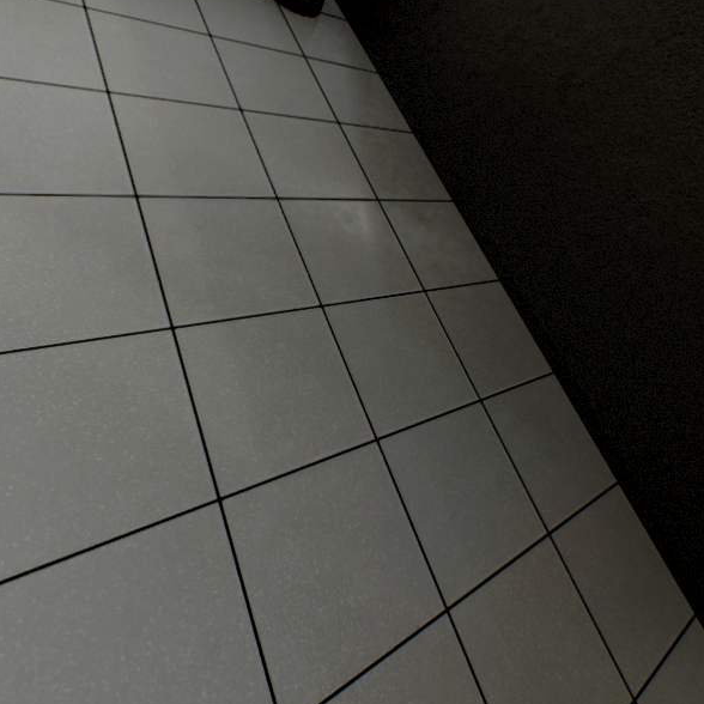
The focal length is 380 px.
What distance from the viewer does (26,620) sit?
0.74 meters

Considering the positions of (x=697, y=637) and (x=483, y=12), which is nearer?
(x=697, y=637)

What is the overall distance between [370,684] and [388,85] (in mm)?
2764

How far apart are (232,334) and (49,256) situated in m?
0.54

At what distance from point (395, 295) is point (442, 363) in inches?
12.9

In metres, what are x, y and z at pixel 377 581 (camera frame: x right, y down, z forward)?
(0.07, 0.62, 1.05)

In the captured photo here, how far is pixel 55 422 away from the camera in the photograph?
0.89m

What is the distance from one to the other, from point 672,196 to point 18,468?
2.10m

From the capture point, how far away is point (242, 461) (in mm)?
1030

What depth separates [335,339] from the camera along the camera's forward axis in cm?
133

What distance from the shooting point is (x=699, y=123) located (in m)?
1.28

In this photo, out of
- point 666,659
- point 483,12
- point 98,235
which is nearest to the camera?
point 98,235

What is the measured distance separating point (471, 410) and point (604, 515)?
2.18 feet

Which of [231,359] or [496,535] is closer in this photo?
[231,359]

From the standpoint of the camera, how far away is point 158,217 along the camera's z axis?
1241 mm

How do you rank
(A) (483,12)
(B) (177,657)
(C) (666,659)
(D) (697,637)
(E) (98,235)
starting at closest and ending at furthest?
(B) (177,657)
(E) (98,235)
(C) (666,659)
(D) (697,637)
(A) (483,12)

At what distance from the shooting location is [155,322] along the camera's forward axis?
109 cm

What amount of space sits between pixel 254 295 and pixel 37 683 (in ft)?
3.34

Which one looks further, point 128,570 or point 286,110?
point 286,110

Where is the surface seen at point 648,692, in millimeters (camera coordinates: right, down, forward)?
(936, 1077, 1255)

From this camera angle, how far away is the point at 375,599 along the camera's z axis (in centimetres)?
103

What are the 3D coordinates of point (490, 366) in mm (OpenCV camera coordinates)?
(569, 60, 1598)

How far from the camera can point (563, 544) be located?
137cm
